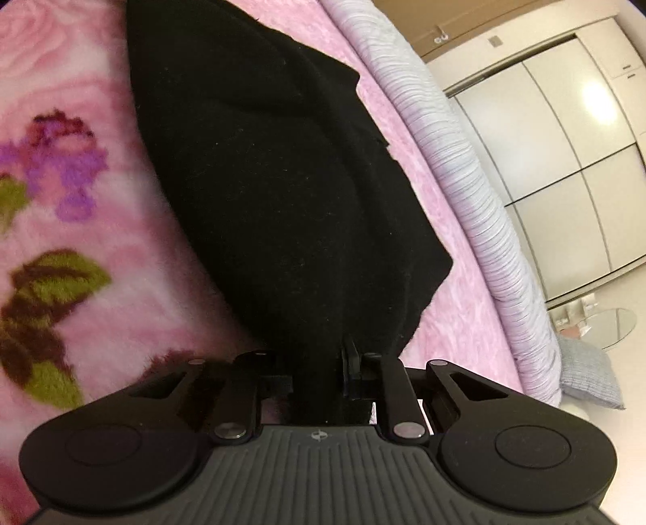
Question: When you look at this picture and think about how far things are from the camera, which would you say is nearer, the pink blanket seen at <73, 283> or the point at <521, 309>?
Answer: the pink blanket seen at <73, 283>

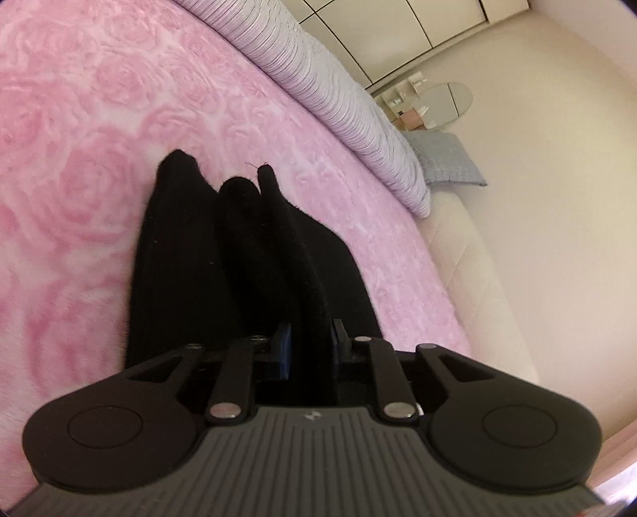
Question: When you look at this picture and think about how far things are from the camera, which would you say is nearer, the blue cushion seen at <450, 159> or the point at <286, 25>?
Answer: the point at <286, 25>

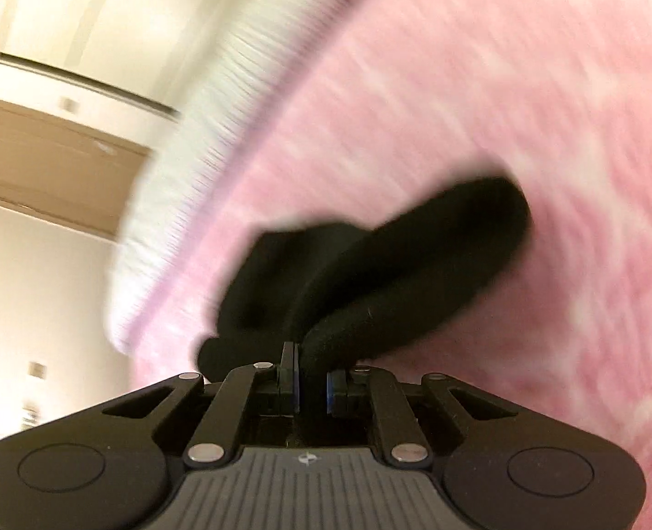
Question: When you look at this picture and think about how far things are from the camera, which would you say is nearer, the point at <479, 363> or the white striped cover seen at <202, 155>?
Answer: the point at <479, 363>

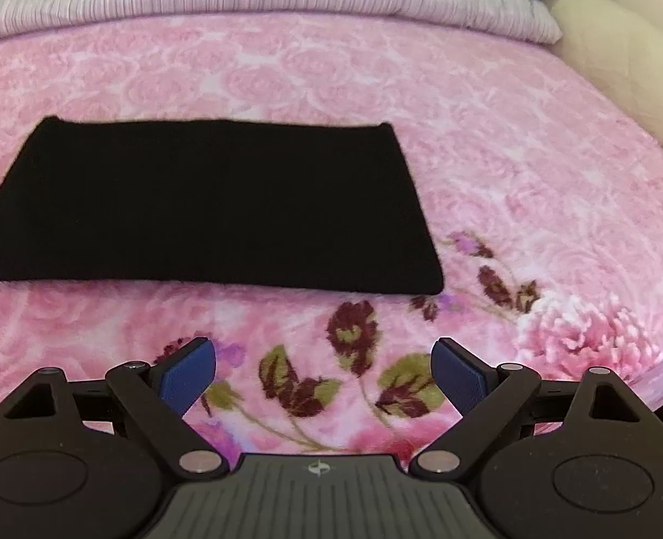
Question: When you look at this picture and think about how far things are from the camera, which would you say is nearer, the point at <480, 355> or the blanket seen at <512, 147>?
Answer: the point at <480, 355>

